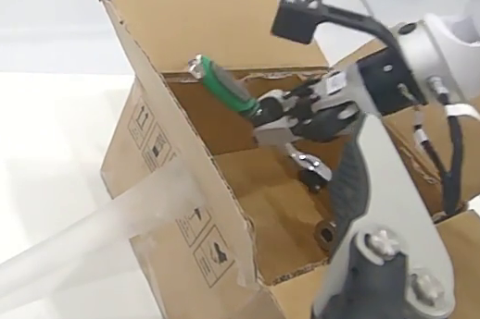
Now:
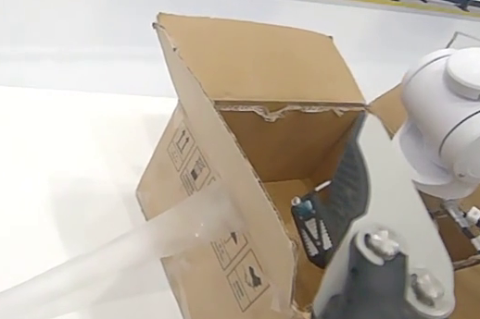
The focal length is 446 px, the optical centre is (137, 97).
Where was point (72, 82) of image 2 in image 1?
[47, 63]
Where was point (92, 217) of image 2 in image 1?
[57, 202]
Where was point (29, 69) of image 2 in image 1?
[2, 51]
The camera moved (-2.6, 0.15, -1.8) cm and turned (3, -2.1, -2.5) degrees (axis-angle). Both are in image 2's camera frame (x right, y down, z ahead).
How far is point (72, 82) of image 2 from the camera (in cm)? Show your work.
In image 1: (47, 63)
Lens distortion: small
Corrected for the turn = (47, 63) rotated by (-3, 2.1, 2.5) degrees = (65, 83)
Parallax in x = 65 - 72 = -7 px, too small to triangulate
Depth ≈ 170.8 cm
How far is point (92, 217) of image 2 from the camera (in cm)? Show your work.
In image 1: (57, 202)
Lens distortion: small
Corrected for the turn = (57, 202) rotated by (-3, 2.1, 2.5) degrees = (68, 223)
Parallax in x = 68 - 92 = -24 px
Pixels from centre = 68 - 137 = -69 px
Depth = (focal length × move right - pixels from centre × move ahead) / parallax = (446 × (-2.6) - (-69) × (-1.8)) / (-24) = (-1159.6 - 124.2) / (-24) = -1283.8 / (-24) = 53.5 cm
